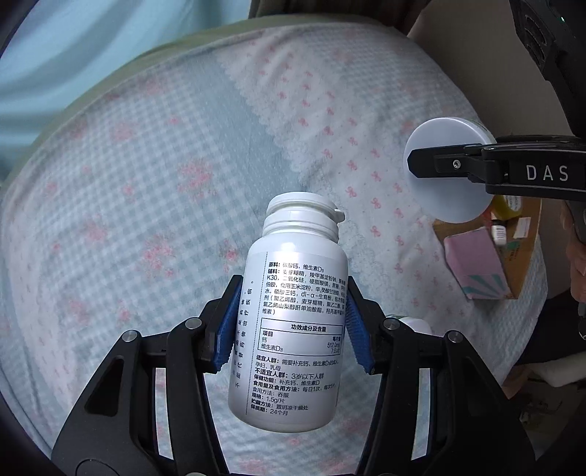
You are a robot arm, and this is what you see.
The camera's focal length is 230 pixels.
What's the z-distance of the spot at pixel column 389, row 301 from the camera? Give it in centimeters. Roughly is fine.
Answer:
27
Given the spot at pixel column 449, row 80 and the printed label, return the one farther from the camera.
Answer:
spot at pixel column 449, row 80
